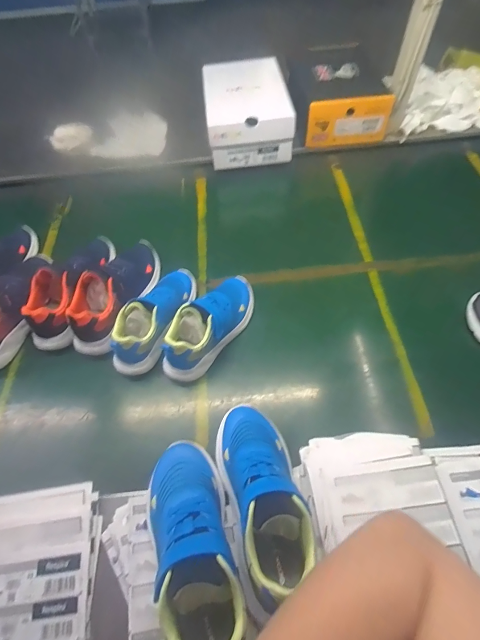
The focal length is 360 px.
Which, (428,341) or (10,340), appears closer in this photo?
(10,340)

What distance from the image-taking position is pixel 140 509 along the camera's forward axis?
0.469 meters

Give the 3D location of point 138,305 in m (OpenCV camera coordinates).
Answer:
(-0.169, -0.024, 0.591)

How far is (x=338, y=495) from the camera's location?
1.483 feet

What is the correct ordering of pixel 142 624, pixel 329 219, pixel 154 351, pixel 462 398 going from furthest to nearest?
pixel 329 219, pixel 462 398, pixel 154 351, pixel 142 624

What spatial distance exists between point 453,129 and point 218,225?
65.1cm

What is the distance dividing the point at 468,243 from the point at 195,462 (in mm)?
750

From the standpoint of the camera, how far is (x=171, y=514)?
41.7cm

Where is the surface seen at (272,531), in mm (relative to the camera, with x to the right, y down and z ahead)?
(38, 250, 421)

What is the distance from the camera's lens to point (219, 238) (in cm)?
100.4

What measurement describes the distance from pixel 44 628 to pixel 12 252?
0.641m

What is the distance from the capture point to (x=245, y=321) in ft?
2.159

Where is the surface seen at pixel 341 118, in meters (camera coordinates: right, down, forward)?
(0.244, -0.484, 0.856)

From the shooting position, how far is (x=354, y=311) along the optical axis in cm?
100.0

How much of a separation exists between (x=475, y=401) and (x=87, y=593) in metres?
0.713

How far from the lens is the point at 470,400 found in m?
0.699

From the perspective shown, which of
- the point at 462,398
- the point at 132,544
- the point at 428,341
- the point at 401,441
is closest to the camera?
the point at 132,544

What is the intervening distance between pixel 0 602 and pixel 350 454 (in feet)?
1.529

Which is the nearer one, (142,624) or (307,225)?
(142,624)

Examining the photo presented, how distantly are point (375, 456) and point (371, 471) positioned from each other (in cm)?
2.9

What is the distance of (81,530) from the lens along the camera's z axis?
1.524ft

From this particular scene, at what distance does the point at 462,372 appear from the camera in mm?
726

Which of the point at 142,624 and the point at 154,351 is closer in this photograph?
the point at 142,624
